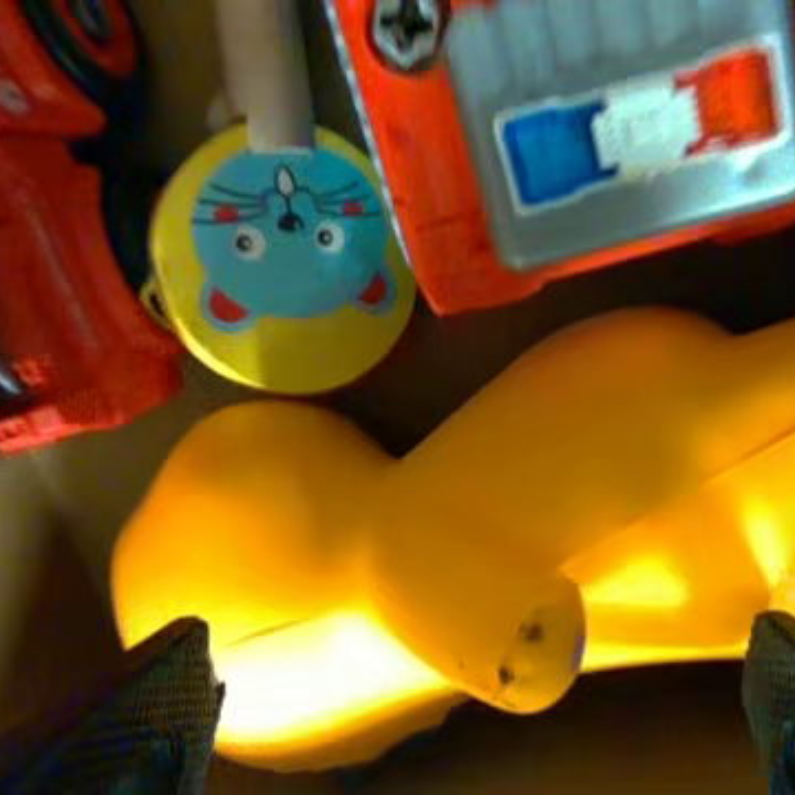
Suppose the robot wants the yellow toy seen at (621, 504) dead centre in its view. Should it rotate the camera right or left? right
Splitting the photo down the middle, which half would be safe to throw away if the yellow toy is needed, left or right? left
